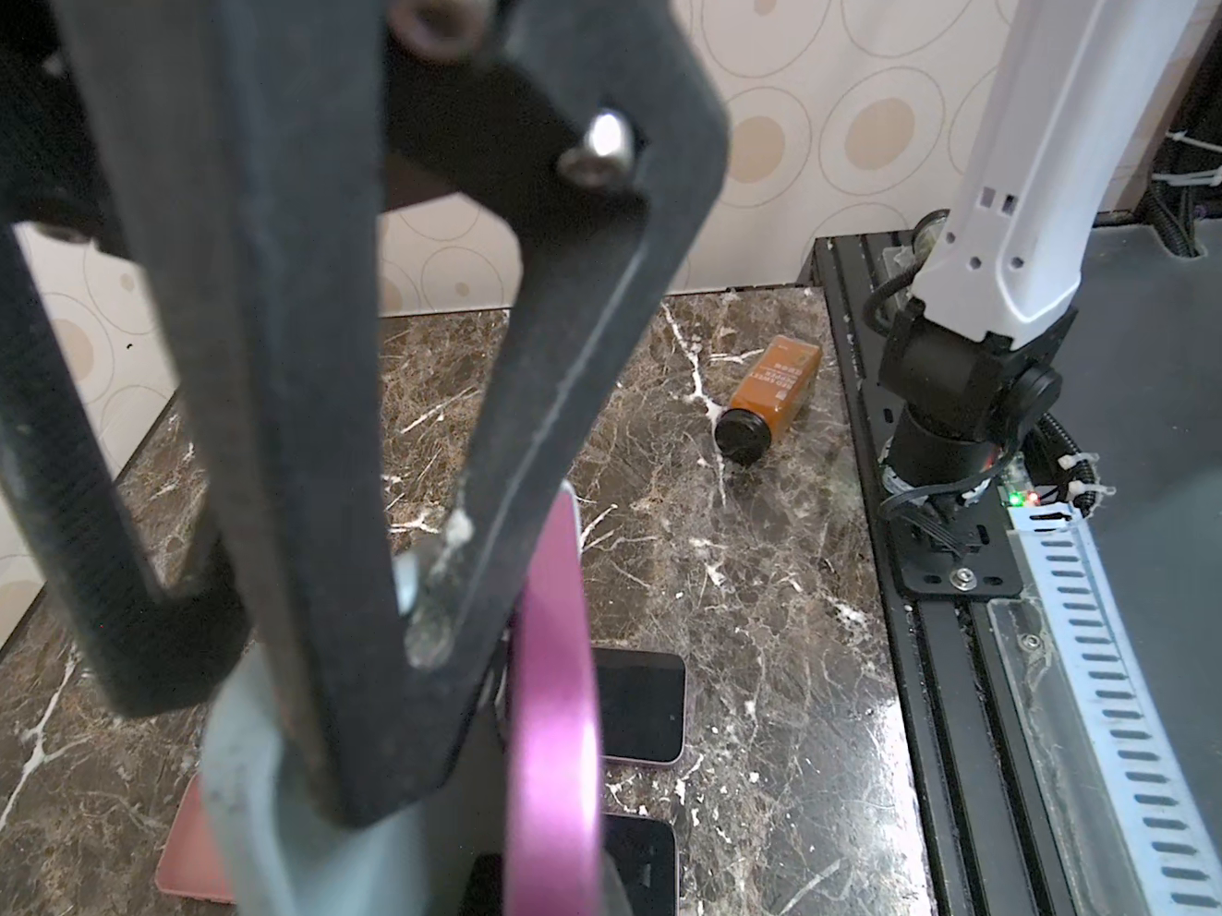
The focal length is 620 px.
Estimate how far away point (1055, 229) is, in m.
0.28
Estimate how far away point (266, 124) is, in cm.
3.4
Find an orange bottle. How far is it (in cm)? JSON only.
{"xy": [775, 390], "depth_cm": 48.6}
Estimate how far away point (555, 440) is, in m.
0.07
